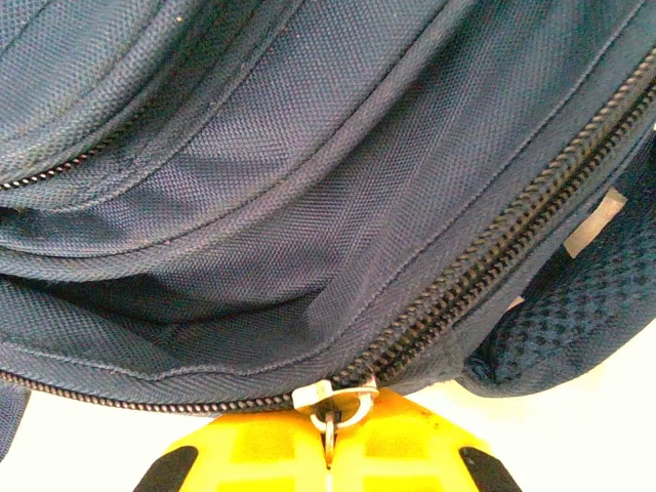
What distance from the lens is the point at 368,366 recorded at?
0.09 m

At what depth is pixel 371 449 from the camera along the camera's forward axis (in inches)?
2.51

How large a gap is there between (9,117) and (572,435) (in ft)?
0.61

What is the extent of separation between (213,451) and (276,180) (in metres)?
0.06

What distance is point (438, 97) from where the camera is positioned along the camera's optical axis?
10.6cm

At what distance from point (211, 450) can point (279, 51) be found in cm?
8.6

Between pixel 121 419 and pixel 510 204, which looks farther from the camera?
pixel 121 419

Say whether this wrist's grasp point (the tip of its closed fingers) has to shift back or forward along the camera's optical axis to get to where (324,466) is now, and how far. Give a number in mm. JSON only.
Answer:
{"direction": "back", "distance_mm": 31}

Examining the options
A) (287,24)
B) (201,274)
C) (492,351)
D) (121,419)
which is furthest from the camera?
(121,419)

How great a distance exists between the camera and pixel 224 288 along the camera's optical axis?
0.12 meters

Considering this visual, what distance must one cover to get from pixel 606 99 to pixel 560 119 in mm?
13

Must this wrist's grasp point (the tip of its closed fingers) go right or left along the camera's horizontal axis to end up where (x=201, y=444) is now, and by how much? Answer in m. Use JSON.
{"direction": "left", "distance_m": 0.021}

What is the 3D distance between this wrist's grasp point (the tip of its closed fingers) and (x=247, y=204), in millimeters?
53

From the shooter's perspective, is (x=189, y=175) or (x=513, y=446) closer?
(x=189, y=175)

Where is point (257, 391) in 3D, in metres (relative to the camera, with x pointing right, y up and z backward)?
(-0.016, -0.031, -0.089)

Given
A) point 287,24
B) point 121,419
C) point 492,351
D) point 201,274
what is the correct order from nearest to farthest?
point 287,24
point 201,274
point 492,351
point 121,419

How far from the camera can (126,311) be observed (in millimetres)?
118

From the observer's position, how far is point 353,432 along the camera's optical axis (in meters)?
0.07

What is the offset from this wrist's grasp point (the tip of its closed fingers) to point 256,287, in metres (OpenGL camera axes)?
(-0.021, 0.025, -0.024)

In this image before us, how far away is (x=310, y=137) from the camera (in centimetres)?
9.9

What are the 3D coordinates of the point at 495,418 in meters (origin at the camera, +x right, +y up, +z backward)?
(0.058, -0.058, -0.139)

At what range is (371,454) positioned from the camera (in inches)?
2.48

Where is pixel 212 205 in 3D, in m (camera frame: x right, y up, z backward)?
(-0.029, 0.011, -0.101)

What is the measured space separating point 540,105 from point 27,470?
0.23 metres

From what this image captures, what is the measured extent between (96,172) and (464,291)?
96mm

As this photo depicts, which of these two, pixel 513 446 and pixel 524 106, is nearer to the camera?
pixel 524 106

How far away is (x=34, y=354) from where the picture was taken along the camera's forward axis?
0.10 m
